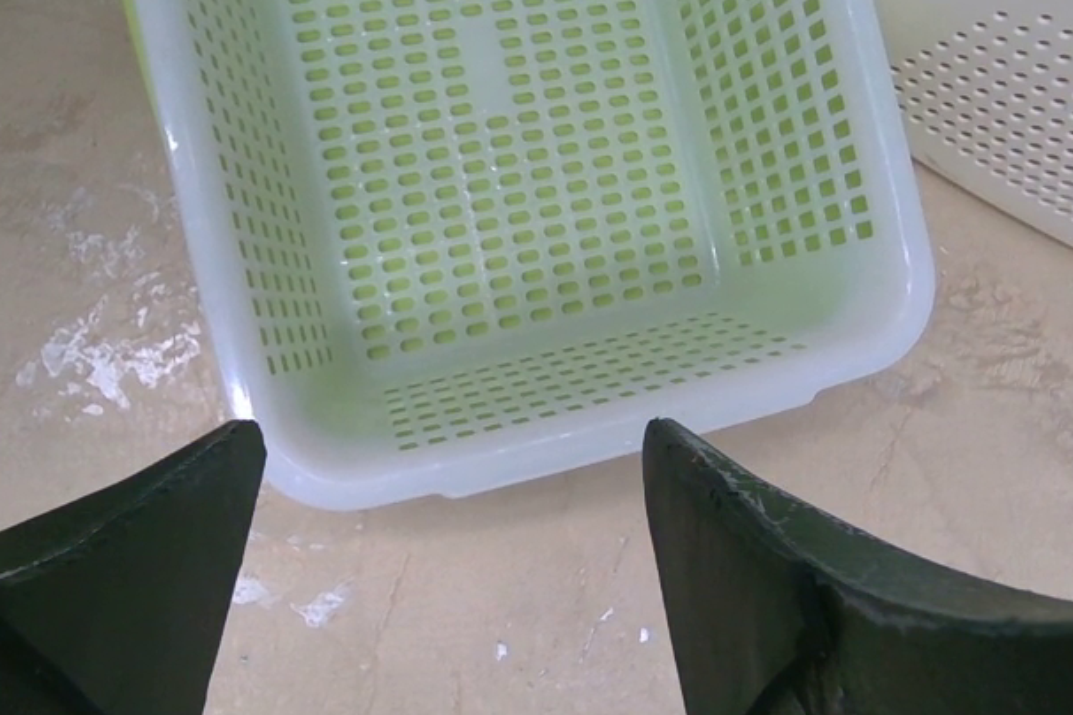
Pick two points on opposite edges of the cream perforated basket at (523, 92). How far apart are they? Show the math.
Actual span ≈ 26.3 cm
Opposite edges: (183, 210), (878, 42)
Apparent span = sqrt((878 - 183)^2 + (210 - 42)^2) = 715 px
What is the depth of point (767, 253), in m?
0.36
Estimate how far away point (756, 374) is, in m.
0.28
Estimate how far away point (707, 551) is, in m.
0.11
